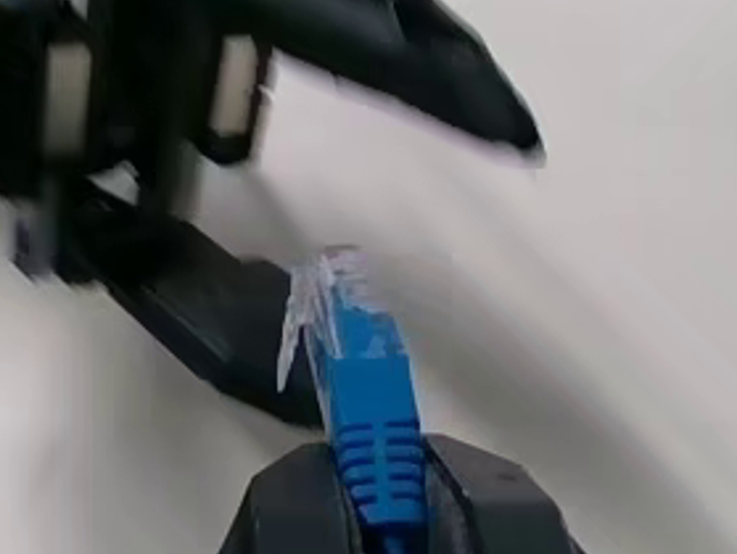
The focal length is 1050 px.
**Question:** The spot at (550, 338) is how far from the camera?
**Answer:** 0.233 meters

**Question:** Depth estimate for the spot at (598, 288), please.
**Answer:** 0.240 meters

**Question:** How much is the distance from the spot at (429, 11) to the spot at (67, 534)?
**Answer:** 0.128 meters

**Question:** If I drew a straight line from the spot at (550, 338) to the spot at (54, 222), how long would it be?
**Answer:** 0.109 meters

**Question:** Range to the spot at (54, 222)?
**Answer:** 0.194 meters

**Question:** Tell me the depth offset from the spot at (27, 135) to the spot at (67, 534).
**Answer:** 0.035 meters

